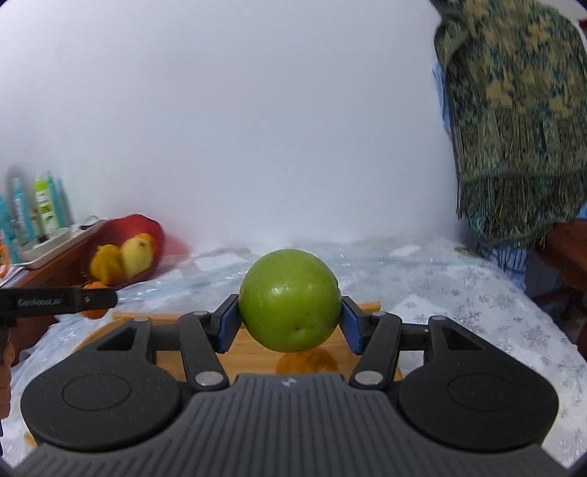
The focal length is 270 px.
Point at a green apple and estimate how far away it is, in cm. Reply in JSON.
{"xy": [290, 303], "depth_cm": 11.0}
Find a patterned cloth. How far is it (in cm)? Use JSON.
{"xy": [504, 118], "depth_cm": 37.5}
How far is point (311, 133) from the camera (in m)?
0.56
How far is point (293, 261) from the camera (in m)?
0.12
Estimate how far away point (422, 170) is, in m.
0.56
